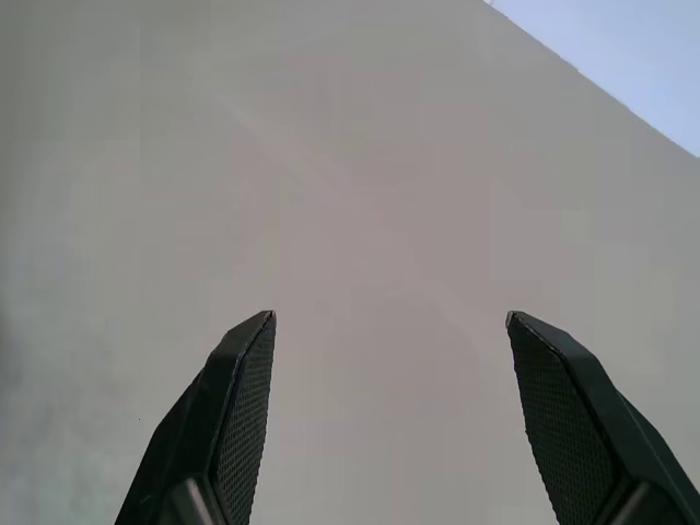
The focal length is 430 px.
Operator: Give the depth of point (526,419) relative to the camera.
Robot: Roughly 9.6 centimetres.
Operator: Give the depth of point (203,427) relative to the camera.
Robot: Roughly 6.9 centimetres.
Operator: Give the depth of point (522,385) relative to the camera.
Robot: Roughly 9.9 centimetres.
Operator: Give the depth of point (224,350) relative to the camera.
Robot: Roughly 8.5 centimetres.
Operator: Give the depth of point (558,431) relative to the camera.
Robot: Roughly 8.0 centimetres.
Operator: Give the depth of point (551,434) relative to the camera.
Robot: Roughly 8.3 centimetres.
Operator: I'd like to know the distance between point (526,419) and point (203,427).
Robot: Roughly 6.9 centimetres.
